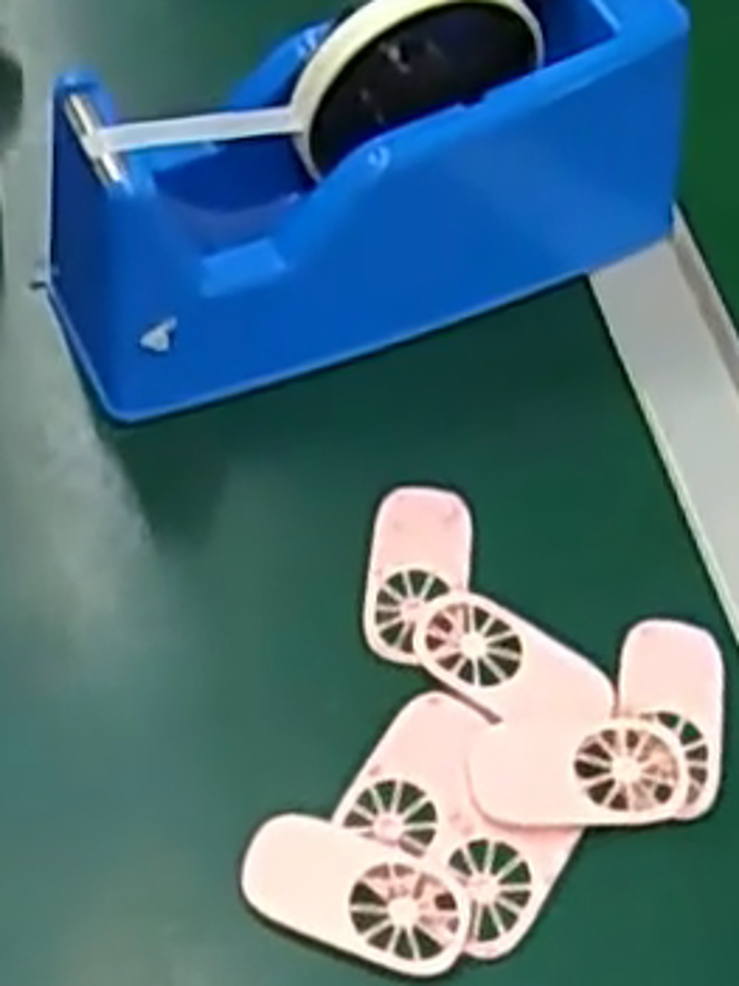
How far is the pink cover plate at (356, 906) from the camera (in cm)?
44.1
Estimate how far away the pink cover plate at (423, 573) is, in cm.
50.4
